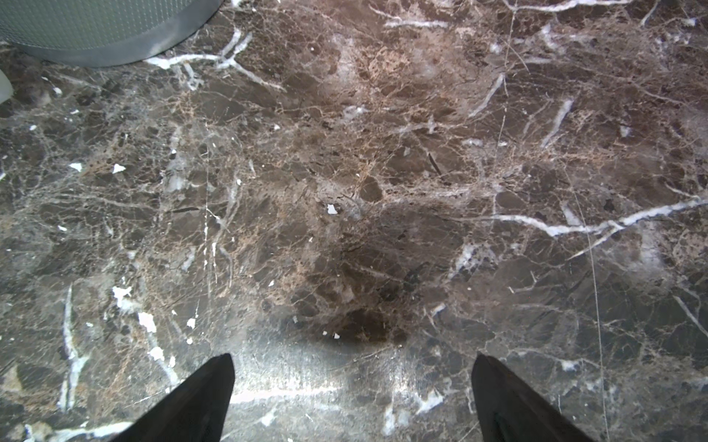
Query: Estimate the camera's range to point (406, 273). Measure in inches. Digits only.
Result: 6.7
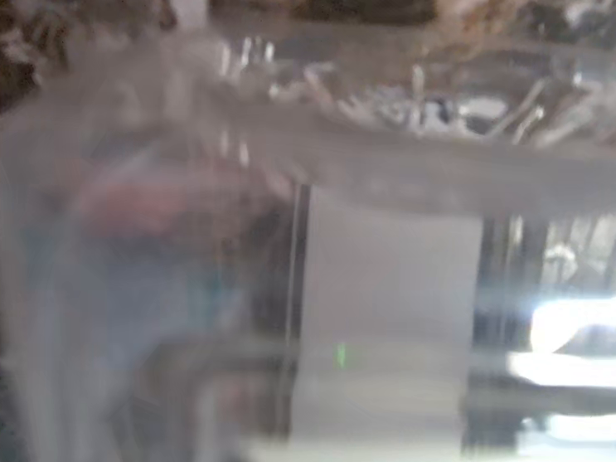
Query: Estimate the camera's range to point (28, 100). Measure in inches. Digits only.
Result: 3.4
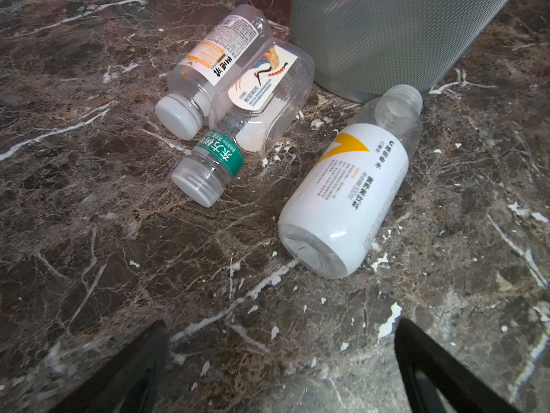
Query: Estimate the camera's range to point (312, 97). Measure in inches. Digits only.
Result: 10.8
